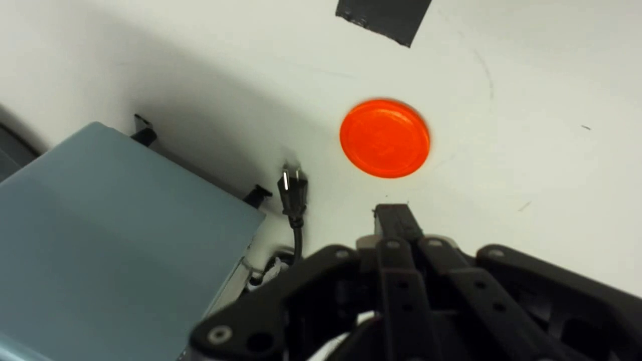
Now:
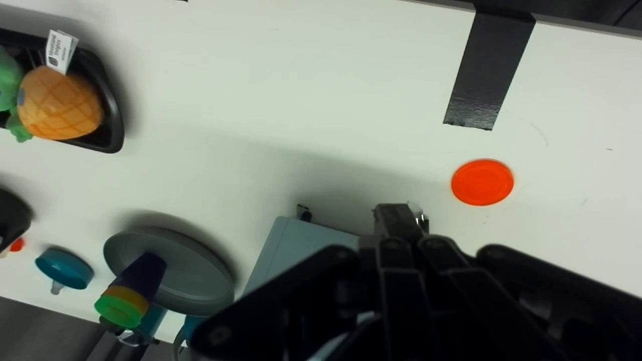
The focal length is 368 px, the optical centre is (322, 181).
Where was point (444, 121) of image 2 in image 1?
[338, 11]
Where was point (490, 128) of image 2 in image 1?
[408, 42]
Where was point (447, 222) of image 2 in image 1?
[332, 193]
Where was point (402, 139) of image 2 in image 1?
[273, 33]
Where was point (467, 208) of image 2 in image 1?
[359, 176]
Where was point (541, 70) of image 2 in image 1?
out of view
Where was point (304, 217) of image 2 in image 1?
[142, 136]
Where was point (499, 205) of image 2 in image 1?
[405, 182]
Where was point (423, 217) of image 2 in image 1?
[299, 176]
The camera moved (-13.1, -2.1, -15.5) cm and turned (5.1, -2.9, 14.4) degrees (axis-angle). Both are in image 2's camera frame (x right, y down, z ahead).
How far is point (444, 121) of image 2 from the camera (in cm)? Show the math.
Same point in image 1: (338, 11)
Lens distortion: small
With the camera's turn undone = (338, 11) rotated by (-5.1, 2.9, -14.4) degrees = (318, 48)
Disparity in x = 318 - 444 = -126 px
Pixels from centre = 318 - 322 = -4 px
Depth = (focal length * move right - pixels from centre * move ahead) / disparity = (368 * (-13.1) - (-4) * (-15.5)) / (-126) = (-4820.8 - 62) / (-126) = -4882.8 / (-126) = 38.8 cm
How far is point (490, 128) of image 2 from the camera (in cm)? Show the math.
Same point in image 1: (408, 42)
Lens distortion: small
With the camera's turn undone = (408, 42) rotated by (-5.1, 2.9, -14.4) degrees = (392, 58)
Disparity in x = 392 - 490 = -98 px
Pixels from centre = 392 - 322 = 70 px
Depth = (focal length * move right - pixels from centre * move ahead) / disparity = (368 * (-13.1) - 70 * (-15.5)) / (-98) = (-4820.8 - (-1085)) / (-98) = -3735.8 / (-98) = 38.1 cm
